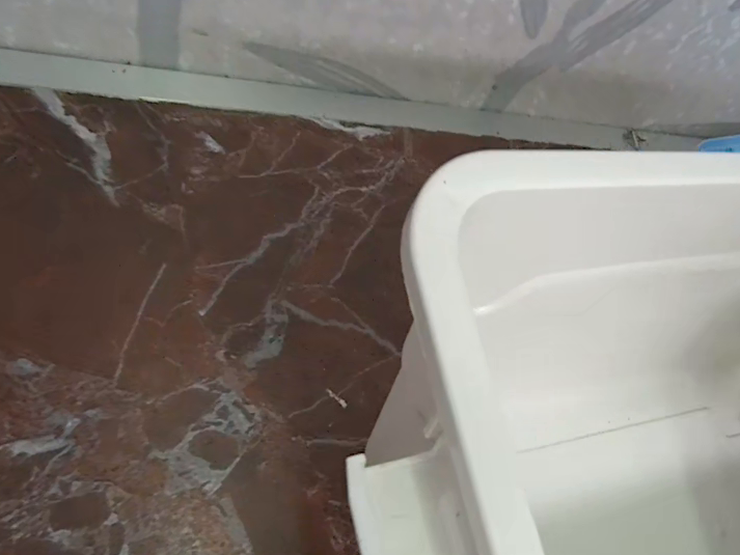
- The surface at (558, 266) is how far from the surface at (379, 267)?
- They're about 150 millimetres apart.
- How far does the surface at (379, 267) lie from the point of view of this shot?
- 387 millimetres.
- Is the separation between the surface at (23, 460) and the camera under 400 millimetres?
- yes
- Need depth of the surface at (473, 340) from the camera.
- The surface at (473, 340) sits about 182 millimetres away.
